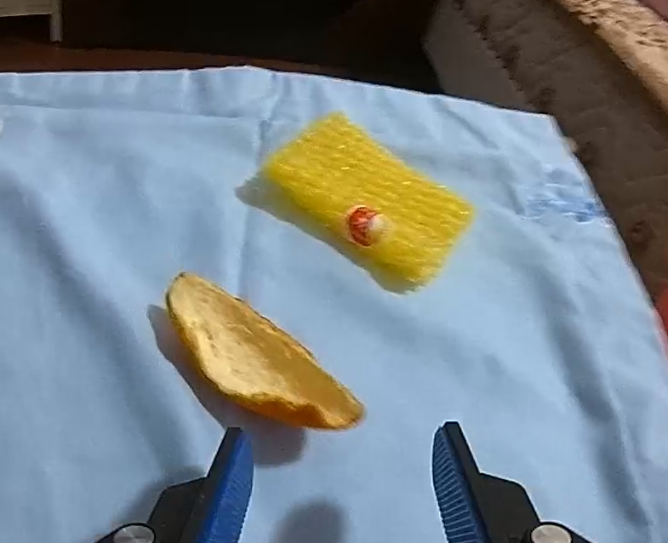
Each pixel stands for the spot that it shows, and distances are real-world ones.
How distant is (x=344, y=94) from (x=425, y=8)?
3.574 feet

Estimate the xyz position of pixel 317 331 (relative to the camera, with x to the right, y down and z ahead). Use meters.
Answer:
(-0.005, 0.020, 0.176)

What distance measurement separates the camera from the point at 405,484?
14.7cm

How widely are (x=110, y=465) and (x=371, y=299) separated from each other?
0.348 ft

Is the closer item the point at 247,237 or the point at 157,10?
the point at 247,237

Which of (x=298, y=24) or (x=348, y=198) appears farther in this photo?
(x=298, y=24)

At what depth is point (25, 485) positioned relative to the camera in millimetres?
120

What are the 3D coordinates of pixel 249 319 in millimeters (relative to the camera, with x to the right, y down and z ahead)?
(-26, 15, 159)

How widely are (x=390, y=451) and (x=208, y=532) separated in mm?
85

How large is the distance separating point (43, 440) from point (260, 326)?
0.248 feet

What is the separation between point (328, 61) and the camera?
125.5 cm

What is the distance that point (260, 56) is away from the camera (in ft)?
4.04

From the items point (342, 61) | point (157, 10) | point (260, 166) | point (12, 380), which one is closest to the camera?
point (12, 380)

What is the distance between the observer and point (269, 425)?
14.9 centimetres

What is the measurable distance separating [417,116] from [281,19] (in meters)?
1.06

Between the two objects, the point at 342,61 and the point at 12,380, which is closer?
the point at 12,380

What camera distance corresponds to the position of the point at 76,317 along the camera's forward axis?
157 mm

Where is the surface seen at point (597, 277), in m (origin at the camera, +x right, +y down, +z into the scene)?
(0.120, 0.001, 0.217)

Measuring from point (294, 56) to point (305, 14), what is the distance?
0.12 m

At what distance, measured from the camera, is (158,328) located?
0.526 ft

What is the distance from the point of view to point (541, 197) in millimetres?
244

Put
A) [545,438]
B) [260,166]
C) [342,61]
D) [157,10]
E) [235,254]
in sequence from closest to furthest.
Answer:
[545,438], [235,254], [260,166], [157,10], [342,61]

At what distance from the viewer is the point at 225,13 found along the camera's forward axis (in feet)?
3.71
